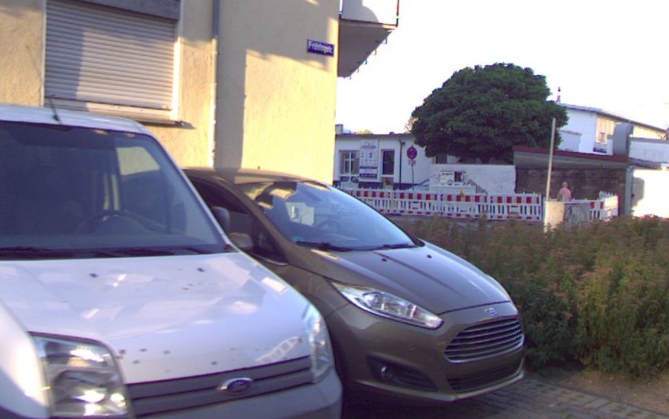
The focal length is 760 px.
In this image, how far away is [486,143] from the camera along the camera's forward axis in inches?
1483

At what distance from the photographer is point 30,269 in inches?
117

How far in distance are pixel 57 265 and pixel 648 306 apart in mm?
4878

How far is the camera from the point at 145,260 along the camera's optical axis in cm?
343

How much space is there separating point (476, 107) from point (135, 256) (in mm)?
34434

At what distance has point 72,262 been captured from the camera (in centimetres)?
317

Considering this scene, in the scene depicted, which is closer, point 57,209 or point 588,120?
point 57,209

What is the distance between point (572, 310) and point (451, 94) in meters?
32.0

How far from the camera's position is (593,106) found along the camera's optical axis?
55678 millimetres

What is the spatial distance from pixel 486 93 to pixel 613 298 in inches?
1243

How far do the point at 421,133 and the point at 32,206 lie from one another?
36.1 meters

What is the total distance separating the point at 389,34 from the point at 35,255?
12.2 meters

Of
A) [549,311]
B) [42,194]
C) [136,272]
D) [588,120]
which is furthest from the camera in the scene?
[588,120]

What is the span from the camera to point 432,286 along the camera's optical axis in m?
4.64

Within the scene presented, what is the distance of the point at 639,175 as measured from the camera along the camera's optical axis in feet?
108

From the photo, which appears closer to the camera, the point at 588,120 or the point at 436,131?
the point at 436,131

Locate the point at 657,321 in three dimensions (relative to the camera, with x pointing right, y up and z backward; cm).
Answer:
(257, -87, -660)

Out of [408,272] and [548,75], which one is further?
[548,75]

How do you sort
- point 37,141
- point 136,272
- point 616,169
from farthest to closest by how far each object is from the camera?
point 616,169, point 37,141, point 136,272

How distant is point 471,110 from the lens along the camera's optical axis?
36.7 metres

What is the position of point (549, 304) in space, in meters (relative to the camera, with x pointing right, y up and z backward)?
(1.68, -0.72, -6.36)

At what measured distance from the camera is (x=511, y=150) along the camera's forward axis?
3790 centimetres

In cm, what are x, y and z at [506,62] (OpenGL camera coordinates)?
(840, 703, -3924)
